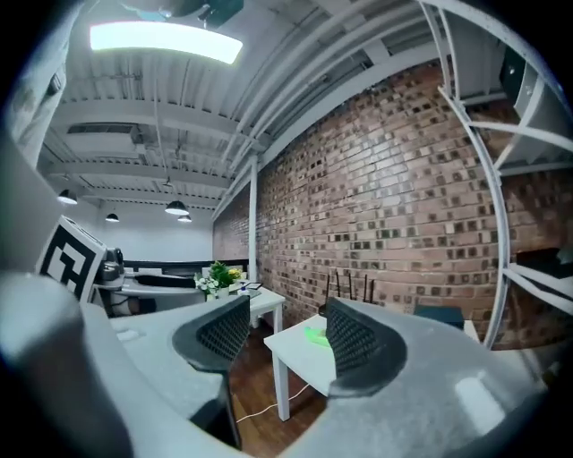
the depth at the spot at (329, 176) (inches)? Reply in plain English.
The distance from the camera to the spot at (329, 176) is 39 in.
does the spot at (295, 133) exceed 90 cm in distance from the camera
yes
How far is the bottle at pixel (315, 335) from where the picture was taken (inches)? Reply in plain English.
The bottle at pixel (315, 335) lies at roughly 18 in from the camera.
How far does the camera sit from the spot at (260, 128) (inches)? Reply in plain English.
From where the picture was taken, the spot at (260, 128) is about 54 in away.
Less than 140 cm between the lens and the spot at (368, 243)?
yes
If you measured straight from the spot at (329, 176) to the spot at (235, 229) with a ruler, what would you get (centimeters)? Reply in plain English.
Between the spot at (329, 176) and the spot at (235, 229), the distance is 240 cm.
